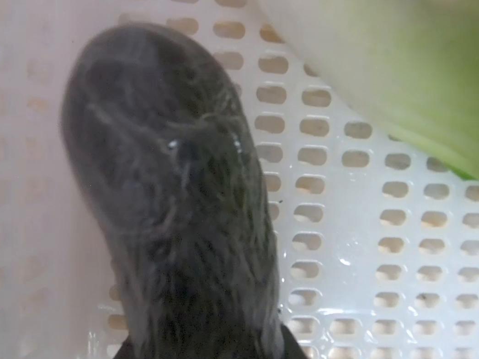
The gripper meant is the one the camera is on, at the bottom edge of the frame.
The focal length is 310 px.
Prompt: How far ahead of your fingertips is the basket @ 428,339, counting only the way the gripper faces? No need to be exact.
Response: 13 millimeters

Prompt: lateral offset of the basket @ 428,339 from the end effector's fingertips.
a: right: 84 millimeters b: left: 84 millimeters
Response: a: right: 84 millimeters

